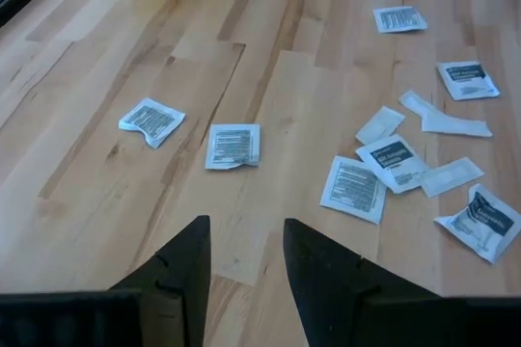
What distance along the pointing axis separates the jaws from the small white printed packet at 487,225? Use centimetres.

12.6

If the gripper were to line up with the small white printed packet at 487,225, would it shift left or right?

right

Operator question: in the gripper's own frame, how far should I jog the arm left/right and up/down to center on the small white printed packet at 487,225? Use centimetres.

right by 20.5 / down by 6.7

